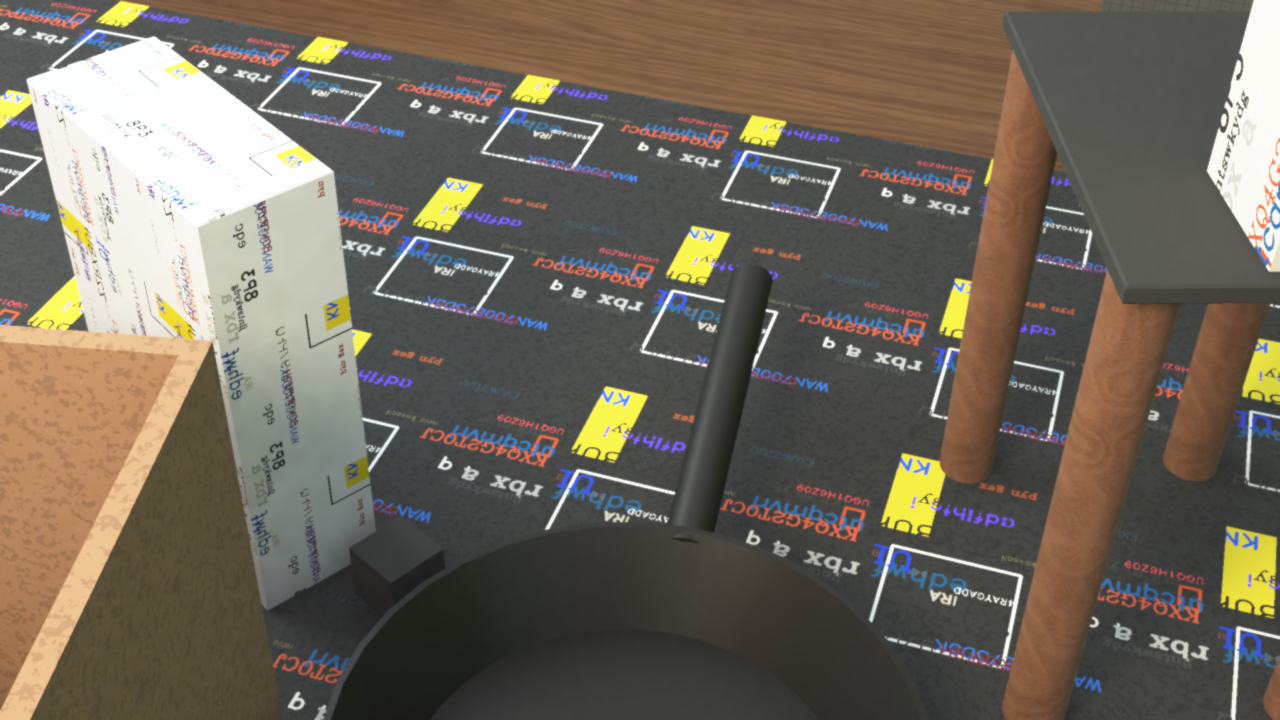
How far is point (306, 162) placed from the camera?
2.140 ft

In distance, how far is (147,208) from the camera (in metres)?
0.651

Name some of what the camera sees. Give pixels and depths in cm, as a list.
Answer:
- block [393, 563]: 73.4 cm

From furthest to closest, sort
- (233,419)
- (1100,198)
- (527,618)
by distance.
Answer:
(527,618) > (233,419) > (1100,198)

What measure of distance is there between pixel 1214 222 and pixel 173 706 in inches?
15.37

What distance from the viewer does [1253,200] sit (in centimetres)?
56.2

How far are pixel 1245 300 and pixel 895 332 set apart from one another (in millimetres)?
375

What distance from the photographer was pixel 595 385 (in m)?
0.880

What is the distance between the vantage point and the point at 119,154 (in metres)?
0.655

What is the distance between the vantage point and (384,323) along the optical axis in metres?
0.918

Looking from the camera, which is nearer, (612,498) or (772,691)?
(772,691)

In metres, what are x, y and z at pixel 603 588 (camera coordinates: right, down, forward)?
(-0.016, 0.102, 0.738)

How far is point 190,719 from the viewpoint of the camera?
558 millimetres

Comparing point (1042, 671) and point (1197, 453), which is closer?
point (1042, 671)

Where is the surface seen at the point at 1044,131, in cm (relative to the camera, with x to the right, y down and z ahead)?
(17.1, -9.7, 69.7)

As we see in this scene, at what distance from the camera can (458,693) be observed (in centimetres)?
71.1

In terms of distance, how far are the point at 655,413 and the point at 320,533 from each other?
0.198m

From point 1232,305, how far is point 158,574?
501mm
